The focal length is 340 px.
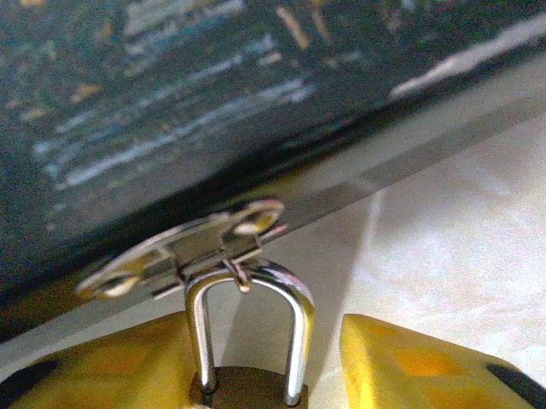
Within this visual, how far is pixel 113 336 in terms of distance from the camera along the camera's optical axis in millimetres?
74

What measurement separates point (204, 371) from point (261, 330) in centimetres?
3.2

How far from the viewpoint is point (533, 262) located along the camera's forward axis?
105mm

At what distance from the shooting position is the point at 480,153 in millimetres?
112

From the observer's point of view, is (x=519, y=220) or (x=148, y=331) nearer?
(x=148, y=331)

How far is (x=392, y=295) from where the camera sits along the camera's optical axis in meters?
0.107

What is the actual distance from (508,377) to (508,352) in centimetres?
5.3

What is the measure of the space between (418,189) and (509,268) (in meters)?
0.037

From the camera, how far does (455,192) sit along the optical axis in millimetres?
110

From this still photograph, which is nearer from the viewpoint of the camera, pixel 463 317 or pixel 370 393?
pixel 370 393

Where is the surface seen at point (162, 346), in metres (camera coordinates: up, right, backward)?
(-0.029, -0.022, -0.070)

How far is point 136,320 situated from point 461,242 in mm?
110

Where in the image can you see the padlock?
[298,328]

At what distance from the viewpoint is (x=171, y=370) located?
66mm

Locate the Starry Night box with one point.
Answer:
(213, 84)

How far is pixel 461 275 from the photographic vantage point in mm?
106

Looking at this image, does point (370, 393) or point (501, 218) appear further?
point (501, 218)

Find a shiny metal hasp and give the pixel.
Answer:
[188, 251]

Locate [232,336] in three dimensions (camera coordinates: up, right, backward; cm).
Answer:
(-4.2, -1.1, -10.9)

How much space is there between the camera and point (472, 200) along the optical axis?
0.109 meters
